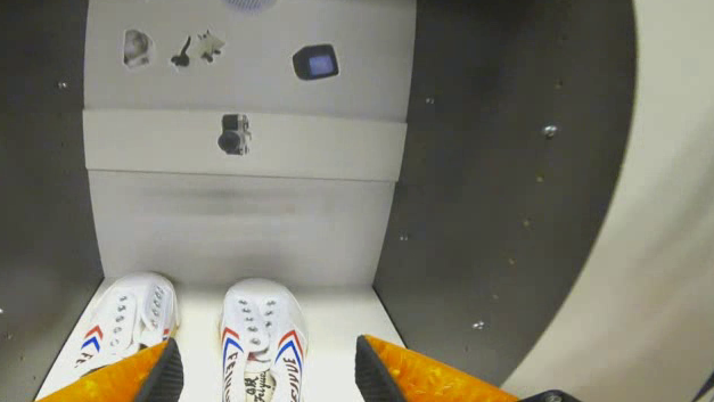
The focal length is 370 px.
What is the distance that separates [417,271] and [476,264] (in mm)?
95

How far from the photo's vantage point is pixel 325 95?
0.355m

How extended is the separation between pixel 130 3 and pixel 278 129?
0.217m

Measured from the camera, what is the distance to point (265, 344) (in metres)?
0.293

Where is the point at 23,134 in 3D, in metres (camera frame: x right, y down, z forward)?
(-0.237, -0.055, 0.186)

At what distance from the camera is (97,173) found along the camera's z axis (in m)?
0.311

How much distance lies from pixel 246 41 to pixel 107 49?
14.2 centimetres

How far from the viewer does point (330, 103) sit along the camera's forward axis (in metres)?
0.359

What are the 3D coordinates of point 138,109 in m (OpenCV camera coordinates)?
(-0.207, -0.102, 0.305)

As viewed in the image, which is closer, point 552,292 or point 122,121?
point 552,292

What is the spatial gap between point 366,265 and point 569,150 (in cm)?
30.6

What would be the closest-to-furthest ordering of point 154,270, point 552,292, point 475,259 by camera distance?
point 552,292 → point 475,259 → point 154,270

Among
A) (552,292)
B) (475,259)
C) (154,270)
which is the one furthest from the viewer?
(154,270)

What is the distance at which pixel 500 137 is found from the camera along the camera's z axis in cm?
23.2

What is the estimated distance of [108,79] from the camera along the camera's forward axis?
0.938ft

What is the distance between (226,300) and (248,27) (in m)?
0.315

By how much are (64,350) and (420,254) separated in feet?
1.129

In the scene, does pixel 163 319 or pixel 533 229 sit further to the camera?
pixel 163 319

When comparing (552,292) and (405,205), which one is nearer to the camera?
(552,292)

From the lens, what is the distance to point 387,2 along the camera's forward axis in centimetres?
33.9

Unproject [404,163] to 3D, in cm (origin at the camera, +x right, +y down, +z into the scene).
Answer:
(5.0, -4.4, 38.2)

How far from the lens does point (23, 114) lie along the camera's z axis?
0.182 meters

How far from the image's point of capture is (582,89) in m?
0.157
